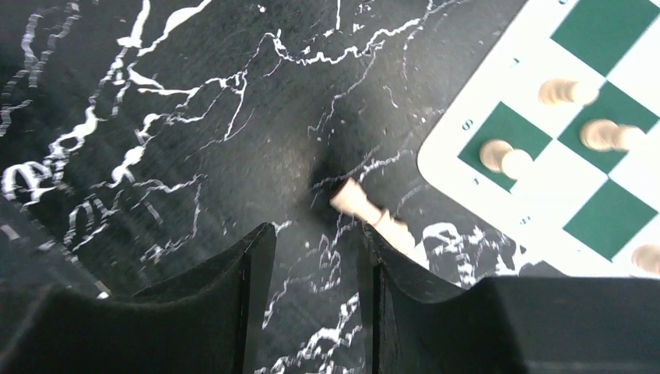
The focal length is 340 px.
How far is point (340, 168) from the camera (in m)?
0.198
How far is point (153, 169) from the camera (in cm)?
20.9
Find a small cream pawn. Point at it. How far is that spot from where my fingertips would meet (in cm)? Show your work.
Where the fingertips would meet: pixel (312, 230), depth: about 14.9 cm
Small cream pawn: pixel (510, 161), depth: about 15.7 cm
Ahead = object depth - fingertip depth = 15.7 - 14.9 = 0.8 cm
Right of the fingertips: about 9.2 cm
Down from the fingertips: about -3.1 cm
Total distance = sqrt(ahead^2 + right^2 + down^2) = sqrt(0.8^2 + 9.2^2 + (-3.1)^2) = 9.7 cm
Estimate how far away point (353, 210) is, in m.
0.196
